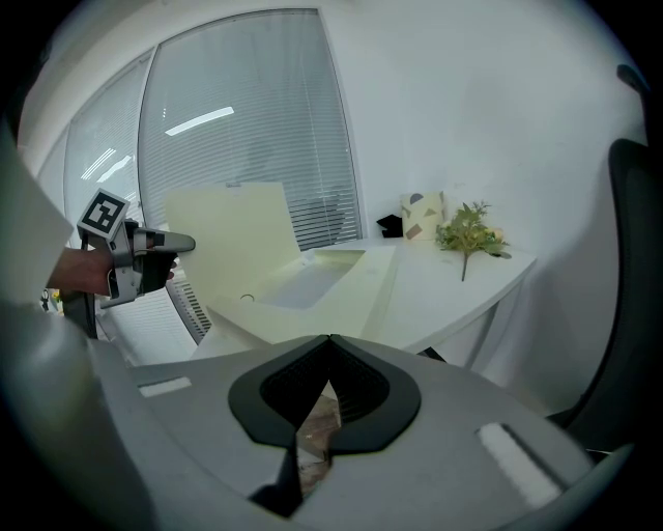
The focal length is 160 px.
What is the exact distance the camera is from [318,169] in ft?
2.16

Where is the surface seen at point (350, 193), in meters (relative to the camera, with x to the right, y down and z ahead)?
(0.086, -0.323, 0.714)

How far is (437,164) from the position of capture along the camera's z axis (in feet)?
1.70

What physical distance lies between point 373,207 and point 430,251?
0.37 meters

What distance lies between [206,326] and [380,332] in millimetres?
919

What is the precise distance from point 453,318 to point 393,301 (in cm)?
9.7

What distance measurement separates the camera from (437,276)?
29.4 centimetres

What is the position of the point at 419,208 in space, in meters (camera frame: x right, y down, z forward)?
(0.324, -0.195, 0.531)

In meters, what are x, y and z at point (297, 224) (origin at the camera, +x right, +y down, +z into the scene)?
(-0.162, -0.168, 0.707)

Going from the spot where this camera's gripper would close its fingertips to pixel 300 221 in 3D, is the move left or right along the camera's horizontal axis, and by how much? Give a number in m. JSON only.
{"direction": "left", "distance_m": 0.140}

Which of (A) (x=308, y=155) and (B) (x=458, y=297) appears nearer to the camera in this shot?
(B) (x=458, y=297)

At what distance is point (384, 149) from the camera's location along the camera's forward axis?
646 mm

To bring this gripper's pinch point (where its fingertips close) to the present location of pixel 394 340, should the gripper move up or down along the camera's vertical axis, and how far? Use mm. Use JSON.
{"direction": "down", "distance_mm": 44}

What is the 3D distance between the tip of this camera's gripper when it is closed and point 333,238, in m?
0.67

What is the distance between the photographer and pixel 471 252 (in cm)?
35.9

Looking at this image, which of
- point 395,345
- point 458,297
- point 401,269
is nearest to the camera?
point 395,345

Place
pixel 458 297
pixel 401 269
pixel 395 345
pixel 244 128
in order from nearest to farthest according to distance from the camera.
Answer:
pixel 395 345 → pixel 458 297 → pixel 401 269 → pixel 244 128

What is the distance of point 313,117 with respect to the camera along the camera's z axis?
1.903 feet

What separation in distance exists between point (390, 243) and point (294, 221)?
1.414 ft

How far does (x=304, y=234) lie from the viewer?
0.72 metres

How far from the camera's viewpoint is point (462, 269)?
29.6cm

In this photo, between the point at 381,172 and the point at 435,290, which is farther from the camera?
the point at 381,172

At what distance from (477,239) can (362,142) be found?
0.62 meters

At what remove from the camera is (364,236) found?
2.474ft

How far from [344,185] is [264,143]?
41.6 centimetres

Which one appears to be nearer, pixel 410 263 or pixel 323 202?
pixel 410 263

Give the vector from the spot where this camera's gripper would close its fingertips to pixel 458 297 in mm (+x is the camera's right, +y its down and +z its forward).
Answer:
(216, 7, 110)
